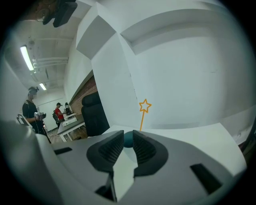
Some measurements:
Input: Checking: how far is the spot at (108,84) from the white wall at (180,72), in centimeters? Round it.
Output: about 53 cm
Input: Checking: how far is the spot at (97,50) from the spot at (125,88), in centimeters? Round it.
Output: about 46 cm
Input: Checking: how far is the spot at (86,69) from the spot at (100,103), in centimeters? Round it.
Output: about 54 cm
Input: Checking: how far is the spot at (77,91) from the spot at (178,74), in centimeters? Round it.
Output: about 199 cm
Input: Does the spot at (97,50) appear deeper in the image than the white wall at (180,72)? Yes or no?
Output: yes
